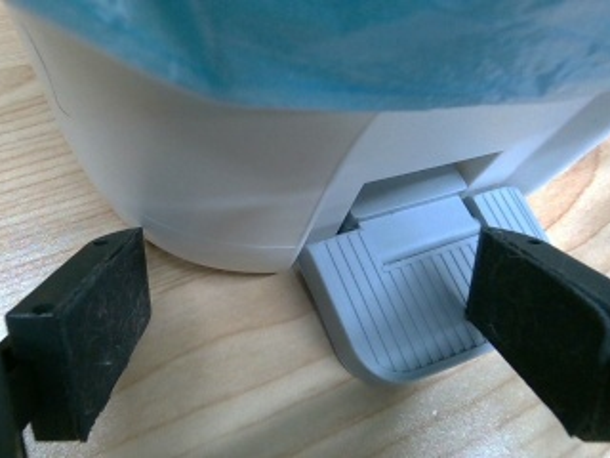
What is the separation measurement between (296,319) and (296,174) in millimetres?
49

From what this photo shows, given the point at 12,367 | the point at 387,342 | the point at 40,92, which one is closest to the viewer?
the point at 12,367

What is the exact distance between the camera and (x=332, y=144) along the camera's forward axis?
6.8 cm

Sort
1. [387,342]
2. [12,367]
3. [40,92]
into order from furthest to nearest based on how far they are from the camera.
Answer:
1. [40,92]
2. [387,342]
3. [12,367]

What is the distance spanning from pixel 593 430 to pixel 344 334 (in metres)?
0.049

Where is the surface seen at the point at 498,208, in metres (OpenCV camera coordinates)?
(0.049, -0.005, 0.109)

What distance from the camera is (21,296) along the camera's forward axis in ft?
0.314

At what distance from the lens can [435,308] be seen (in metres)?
0.105

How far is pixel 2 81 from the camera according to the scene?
127 millimetres

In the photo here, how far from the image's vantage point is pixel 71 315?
0.194ft

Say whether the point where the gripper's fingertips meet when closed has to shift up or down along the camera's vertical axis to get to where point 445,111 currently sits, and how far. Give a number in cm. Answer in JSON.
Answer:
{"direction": "up", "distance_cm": 2.9}

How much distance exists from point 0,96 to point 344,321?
128 millimetres

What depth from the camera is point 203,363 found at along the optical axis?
9.8 centimetres

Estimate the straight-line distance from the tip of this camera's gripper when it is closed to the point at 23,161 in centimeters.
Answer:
8.7

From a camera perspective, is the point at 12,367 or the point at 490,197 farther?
the point at 490,197

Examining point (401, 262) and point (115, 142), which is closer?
point (115, 142)

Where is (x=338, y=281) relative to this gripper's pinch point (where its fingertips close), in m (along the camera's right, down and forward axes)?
(0.009, 0.005, -0.011)

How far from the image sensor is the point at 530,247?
8.1cm

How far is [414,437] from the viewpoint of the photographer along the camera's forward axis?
100 millimetres

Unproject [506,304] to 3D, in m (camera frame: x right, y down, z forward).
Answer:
(0.038, 0.014, 0.082)

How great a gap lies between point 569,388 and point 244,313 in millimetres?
69

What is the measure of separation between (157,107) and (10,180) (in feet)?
0.267

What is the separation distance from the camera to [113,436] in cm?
8.6

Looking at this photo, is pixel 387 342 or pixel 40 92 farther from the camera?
pixel 40 92

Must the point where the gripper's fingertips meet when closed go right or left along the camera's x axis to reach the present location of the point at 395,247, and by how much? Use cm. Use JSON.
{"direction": "right", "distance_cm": 2.4}

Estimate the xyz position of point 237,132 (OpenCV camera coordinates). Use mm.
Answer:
(-10, -15, 62)

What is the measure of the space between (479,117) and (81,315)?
0.266 feet
